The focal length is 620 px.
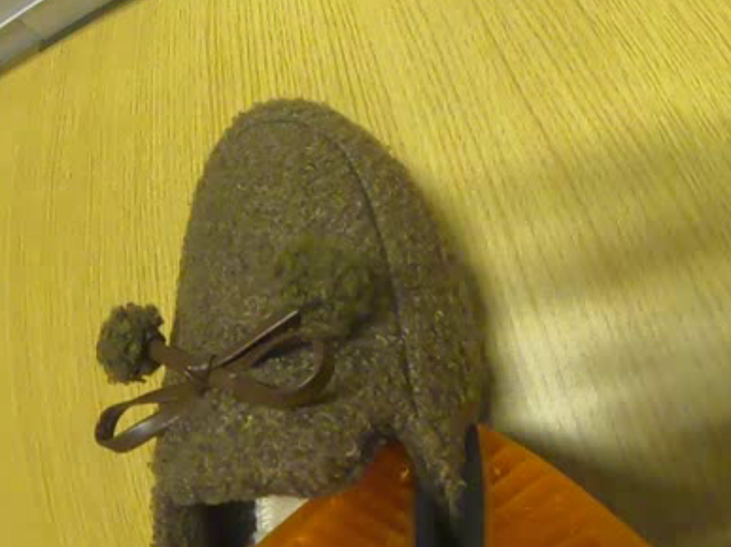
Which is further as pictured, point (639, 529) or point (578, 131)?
point (578, 131)

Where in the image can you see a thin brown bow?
[218, 378]

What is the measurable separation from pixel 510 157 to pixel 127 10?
0.272 m

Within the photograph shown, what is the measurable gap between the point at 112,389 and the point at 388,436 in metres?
0.170

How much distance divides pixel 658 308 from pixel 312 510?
0.123 metres

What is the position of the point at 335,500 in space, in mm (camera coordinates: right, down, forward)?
(-7, 53, 119)

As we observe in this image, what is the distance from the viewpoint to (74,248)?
286 mm

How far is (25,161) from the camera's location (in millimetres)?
327

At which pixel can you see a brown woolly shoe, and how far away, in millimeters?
(322, 289), 149 millimeters

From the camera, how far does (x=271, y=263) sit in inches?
6.27

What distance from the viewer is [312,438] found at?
0.426 feet

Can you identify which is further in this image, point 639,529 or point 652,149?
point 652,149

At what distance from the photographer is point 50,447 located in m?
0.261

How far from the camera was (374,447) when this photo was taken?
12.9cm

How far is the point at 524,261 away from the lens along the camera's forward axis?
7.72 inches

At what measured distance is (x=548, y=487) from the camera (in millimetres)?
116

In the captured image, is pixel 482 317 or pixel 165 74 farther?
pixel 165 74

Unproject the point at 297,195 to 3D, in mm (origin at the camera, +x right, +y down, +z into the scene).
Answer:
(-19, -24, 170)

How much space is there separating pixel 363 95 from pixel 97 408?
194 mm
